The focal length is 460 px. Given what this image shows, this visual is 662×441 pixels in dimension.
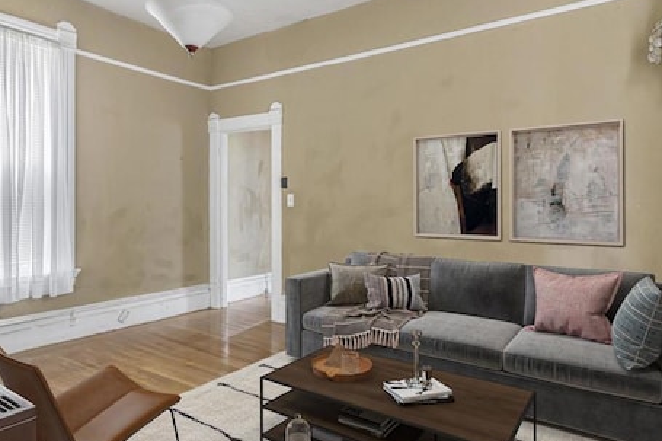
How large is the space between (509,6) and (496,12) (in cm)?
10

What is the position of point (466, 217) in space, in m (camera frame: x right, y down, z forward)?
(1.15, -0.02, 3.90)

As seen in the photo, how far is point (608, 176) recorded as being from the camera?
10.9 ft

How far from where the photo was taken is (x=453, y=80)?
3.97 metres

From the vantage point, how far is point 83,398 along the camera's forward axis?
2.15 metres

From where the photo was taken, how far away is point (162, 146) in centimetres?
518

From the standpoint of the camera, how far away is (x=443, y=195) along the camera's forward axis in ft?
13.2

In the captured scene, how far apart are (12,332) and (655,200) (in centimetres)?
518

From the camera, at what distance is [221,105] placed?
5.59m

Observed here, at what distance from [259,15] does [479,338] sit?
3798mm

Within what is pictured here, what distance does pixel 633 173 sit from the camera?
3.23 meters

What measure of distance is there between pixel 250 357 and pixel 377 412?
2083mm

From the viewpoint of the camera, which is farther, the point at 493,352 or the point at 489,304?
the point at 489,304

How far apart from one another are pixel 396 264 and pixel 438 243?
451 mm

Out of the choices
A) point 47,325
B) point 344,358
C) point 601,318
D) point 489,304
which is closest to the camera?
point 344,358

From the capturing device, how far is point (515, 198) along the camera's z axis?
3.66 metres

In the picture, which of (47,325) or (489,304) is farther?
(47,325)

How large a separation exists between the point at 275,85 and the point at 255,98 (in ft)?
1.06

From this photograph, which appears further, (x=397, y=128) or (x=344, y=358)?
(x=397, y=128)

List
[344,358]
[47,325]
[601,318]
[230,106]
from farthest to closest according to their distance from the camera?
1. [230,106]
2. [47,325]
3. [601,318]
4. [344,358]

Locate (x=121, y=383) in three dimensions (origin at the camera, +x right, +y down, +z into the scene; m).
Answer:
(-1.06, 0.82, 2.28)

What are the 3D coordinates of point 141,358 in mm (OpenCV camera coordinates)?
(-1604, 1174, 3846)

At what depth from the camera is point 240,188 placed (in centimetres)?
624
